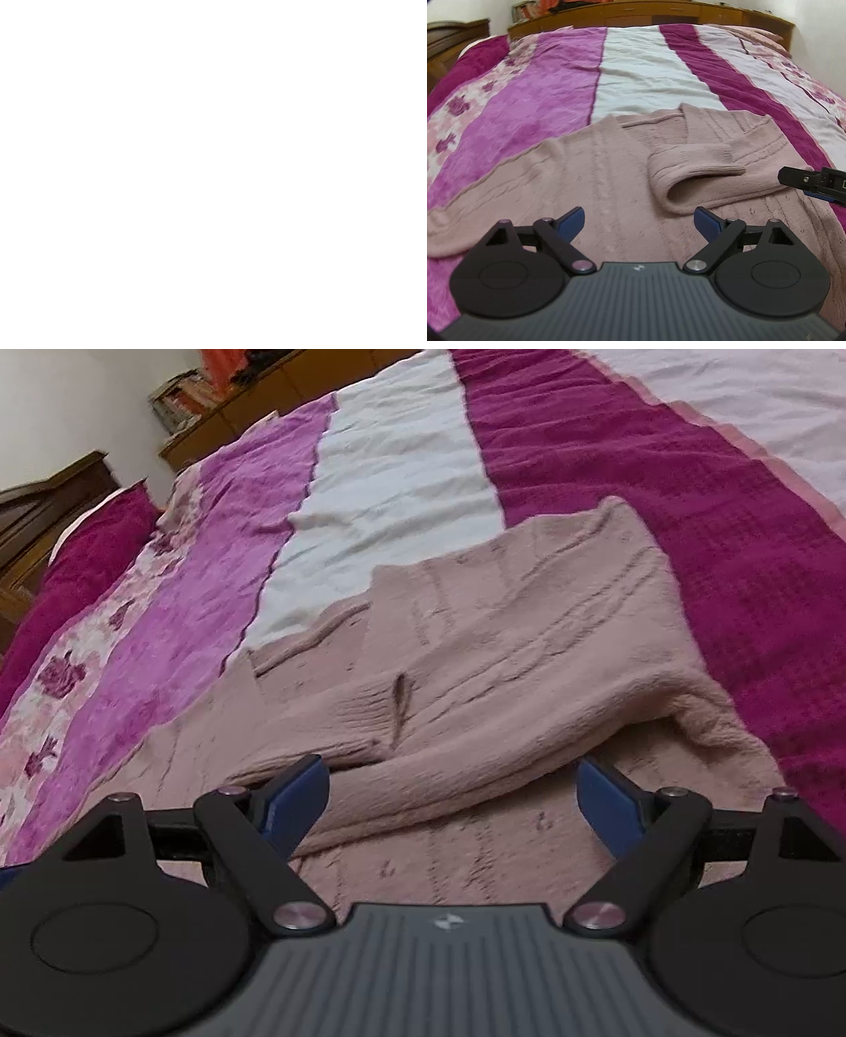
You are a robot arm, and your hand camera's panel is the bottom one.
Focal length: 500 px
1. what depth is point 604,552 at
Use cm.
Looks like 25.9 cm.
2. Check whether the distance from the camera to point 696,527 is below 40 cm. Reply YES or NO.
YES.
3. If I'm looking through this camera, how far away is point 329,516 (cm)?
57.7 cm, roughly.
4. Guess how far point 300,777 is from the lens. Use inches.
Around 4.6 in.
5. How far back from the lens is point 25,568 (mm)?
1204 mm or so.
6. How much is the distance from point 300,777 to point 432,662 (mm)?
About 164 mm, straight-line.
